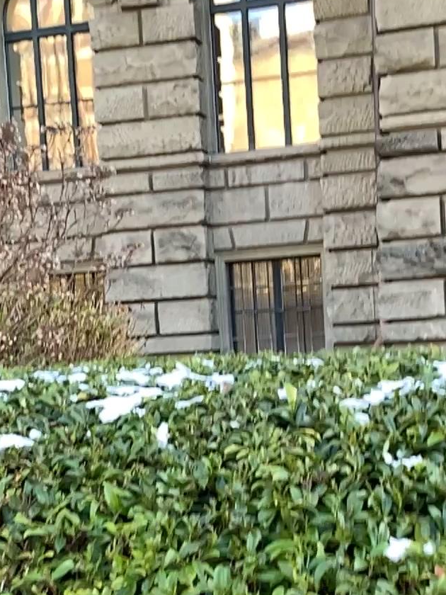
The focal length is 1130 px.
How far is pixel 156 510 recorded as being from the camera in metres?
2.70

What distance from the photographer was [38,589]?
2536mm

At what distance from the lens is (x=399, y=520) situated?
2569 mm

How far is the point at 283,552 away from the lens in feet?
8.21

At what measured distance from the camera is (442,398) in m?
3.06

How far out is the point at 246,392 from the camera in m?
3.32

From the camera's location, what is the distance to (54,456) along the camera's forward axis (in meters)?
3.01

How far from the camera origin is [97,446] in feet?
9.86
